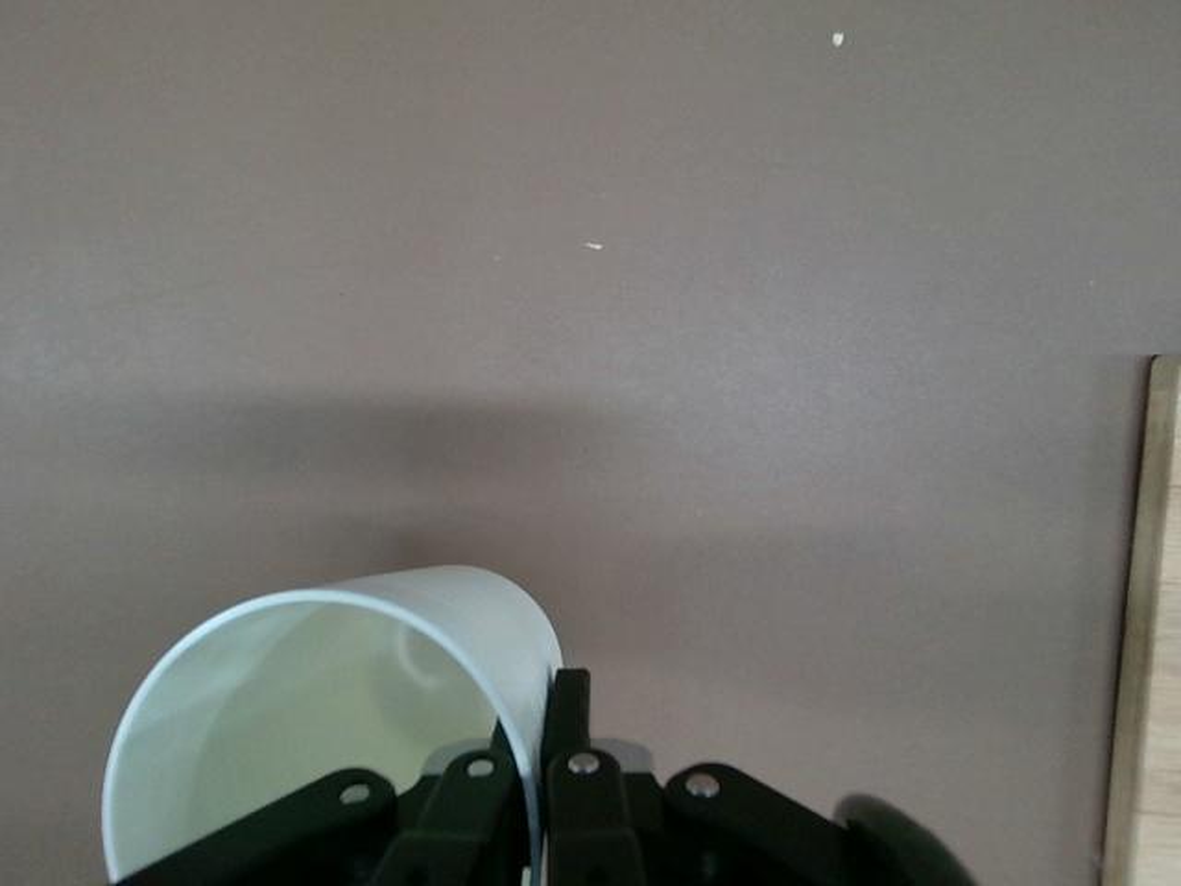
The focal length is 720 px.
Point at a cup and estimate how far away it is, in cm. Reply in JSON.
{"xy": [375, 672], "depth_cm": 21.5}
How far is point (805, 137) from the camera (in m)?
0.283
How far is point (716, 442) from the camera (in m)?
0.290
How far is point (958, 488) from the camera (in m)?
0.289
